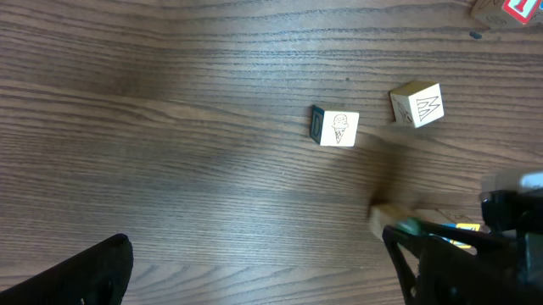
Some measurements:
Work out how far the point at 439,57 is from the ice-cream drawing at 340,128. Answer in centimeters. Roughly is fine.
12 cm
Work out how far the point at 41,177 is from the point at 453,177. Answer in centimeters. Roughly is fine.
40 cm
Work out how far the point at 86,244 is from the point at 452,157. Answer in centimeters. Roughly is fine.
37 cm
